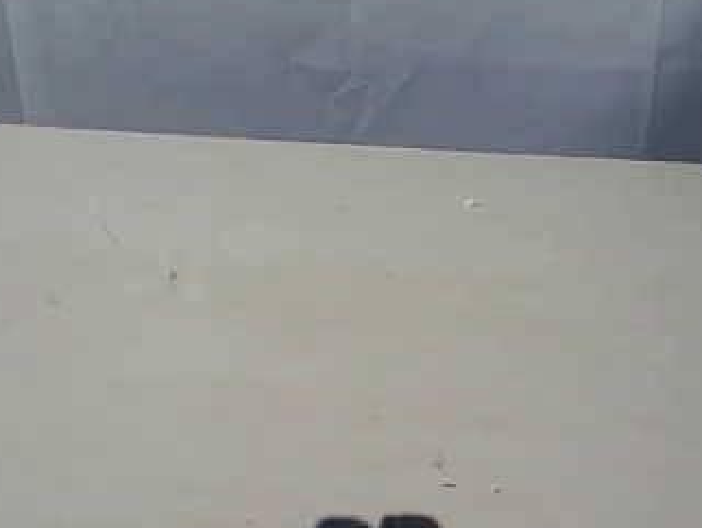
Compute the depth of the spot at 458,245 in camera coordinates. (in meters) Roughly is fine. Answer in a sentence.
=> The distance from the camera to the spot at 458,245 is 0.57 m.
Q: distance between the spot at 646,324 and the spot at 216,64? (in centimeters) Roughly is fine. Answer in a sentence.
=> The estimated distance from the spot at 216,64 to the spot at 646,324 is 37 cm.
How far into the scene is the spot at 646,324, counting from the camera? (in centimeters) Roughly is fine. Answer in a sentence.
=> From where the picture was taken, the spot at 646,324 is about 51 cm away.
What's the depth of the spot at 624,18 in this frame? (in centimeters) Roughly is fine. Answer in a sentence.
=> The spot at 624,18 is at a depth of 72 cm.
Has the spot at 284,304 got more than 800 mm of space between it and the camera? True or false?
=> false
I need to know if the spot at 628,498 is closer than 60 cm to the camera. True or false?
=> true
